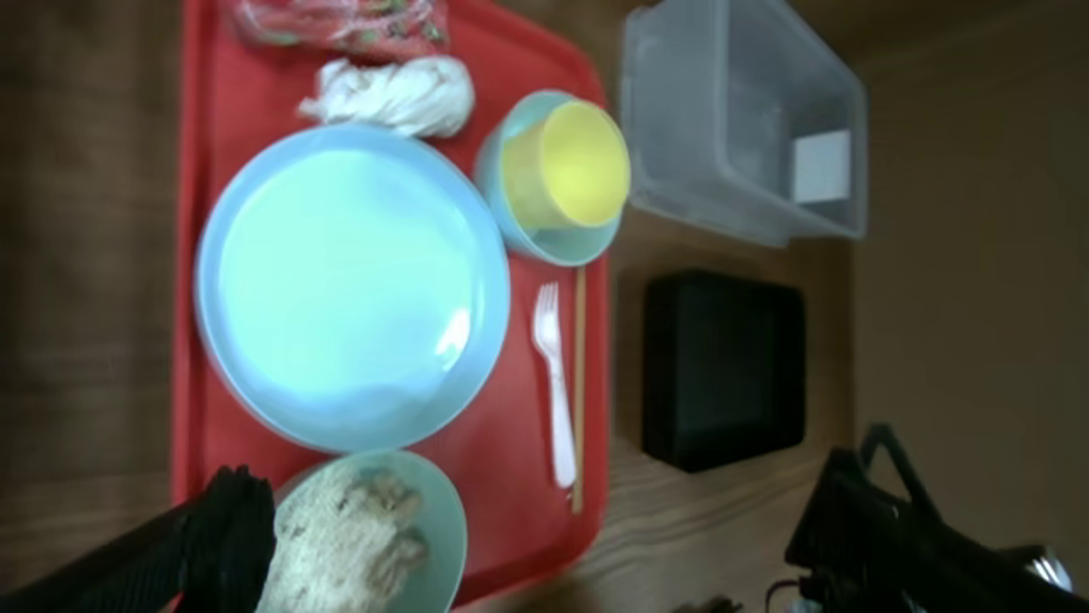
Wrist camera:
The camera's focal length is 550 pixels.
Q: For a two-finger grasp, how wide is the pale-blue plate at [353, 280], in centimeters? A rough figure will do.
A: Around 18 cm
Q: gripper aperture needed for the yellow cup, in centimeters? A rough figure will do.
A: Around 8 cm
